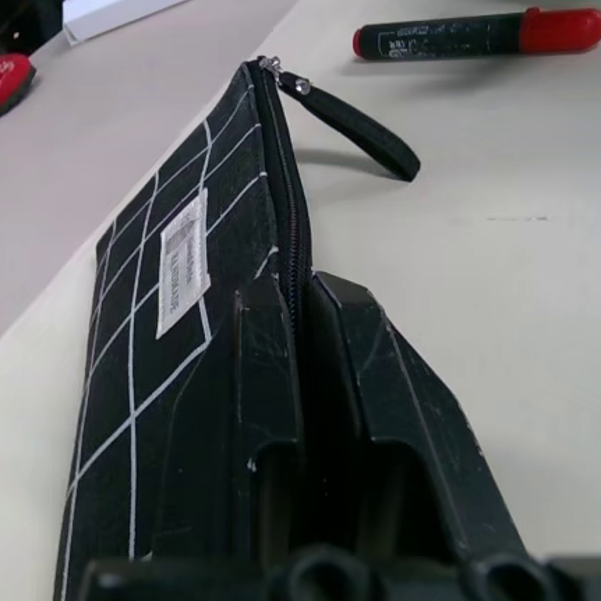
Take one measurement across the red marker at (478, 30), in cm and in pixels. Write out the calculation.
Actual span ≈ 1.8 cm
Edges: (478, 17), (480, 54)
Span in the image = sqrt((480 - 478)^2 + (54 - 17)^2) = 37 px
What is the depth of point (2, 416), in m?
0.240
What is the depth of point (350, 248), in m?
0.216
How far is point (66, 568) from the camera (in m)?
0.148
